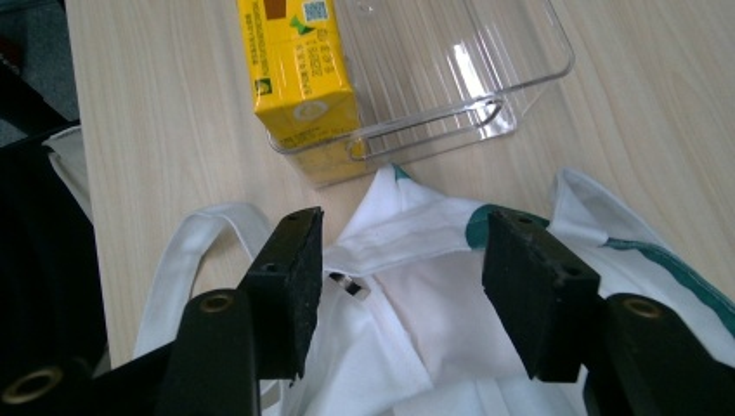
Q1. Tell me if the point at (247, 165) is beyond 40 centimeters from the camera.
A1. no

Q2. Need to know the nearer one: the point at (559, 349) or the point at (331, 174). Reply in plain English.
A2. Of the point at (331, 174) and the point at (559, 349), the one nearer the lens is the point at (559, 349).

Q3. Which one is deeper in the image, the point at (89, 300) or the point at (560, 214)? Reply in plain English.
A3. Of the point at (560, 214) and the point at (89, 300), the one with the larger depth is the point at (89, 300).

Q4. Does the point at (669, 73) fall at a range of less than 60 centimeters from the camera?
A4. yes

Q5. Tell me the distance from the viewpoint to the point at (553, 82). Answer in centimetres. Reply in plain English.
A5. The estimated depth of the point at (553, 82) from the camera is 26.5 centimeters.

